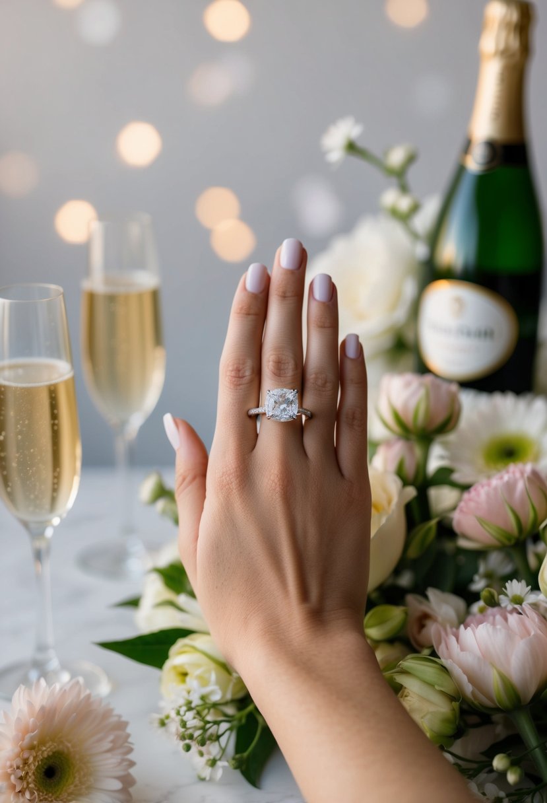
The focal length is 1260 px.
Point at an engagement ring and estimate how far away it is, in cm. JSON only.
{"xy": [281, 405], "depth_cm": 51.6}
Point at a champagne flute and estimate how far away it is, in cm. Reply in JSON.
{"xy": [121, 360], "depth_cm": 72.0}
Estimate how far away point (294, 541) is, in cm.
49.7
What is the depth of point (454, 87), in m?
0.897
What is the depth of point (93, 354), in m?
0.724
